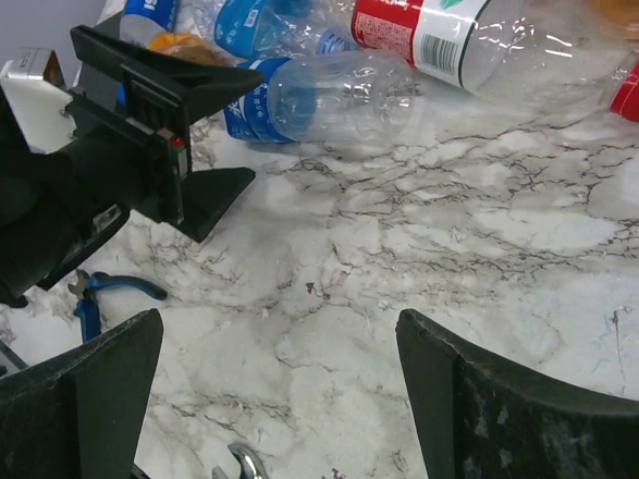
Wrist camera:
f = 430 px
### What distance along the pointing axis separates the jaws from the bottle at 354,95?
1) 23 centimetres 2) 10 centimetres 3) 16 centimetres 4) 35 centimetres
1

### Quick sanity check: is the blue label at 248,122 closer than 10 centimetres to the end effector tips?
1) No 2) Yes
1

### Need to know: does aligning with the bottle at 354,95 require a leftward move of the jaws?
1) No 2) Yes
1

